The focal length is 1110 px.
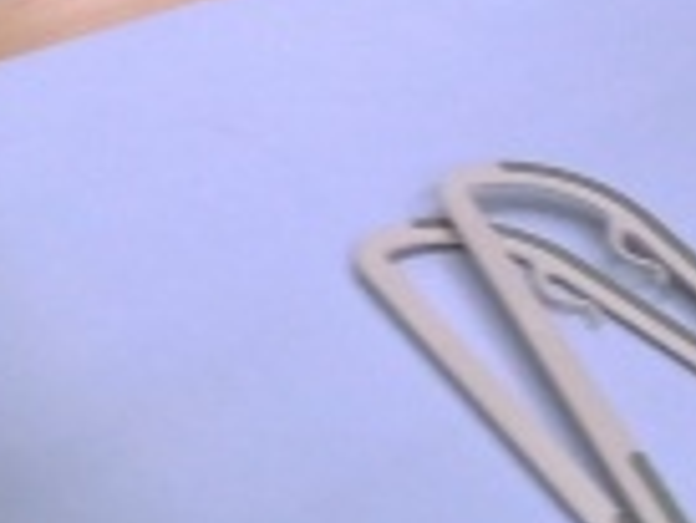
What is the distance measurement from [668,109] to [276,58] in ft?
0.57

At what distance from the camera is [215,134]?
1.482 feet

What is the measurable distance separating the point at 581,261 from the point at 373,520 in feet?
0.44

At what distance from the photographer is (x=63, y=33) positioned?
1.764 ft

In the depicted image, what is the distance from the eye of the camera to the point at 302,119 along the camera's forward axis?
1.511 ft

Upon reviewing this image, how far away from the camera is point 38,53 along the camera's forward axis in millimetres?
489

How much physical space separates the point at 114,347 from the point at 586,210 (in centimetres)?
18.7

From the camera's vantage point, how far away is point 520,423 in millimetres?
350

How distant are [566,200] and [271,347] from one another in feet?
0.45

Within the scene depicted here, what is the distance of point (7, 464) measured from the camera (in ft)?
1.08

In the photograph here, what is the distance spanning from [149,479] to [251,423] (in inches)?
1.42

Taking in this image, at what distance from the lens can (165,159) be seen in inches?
17.21

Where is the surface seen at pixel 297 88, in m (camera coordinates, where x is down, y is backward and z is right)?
(-0.076, -0.477, -0.022)

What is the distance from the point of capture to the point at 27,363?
0.36 m

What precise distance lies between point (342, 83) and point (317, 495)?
214 mm

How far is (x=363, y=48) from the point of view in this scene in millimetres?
504

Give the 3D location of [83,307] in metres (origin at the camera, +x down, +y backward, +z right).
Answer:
(0.015, -0.377, -0.091)

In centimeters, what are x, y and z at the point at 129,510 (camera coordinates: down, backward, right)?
(7.1, -32.0, -6.3)
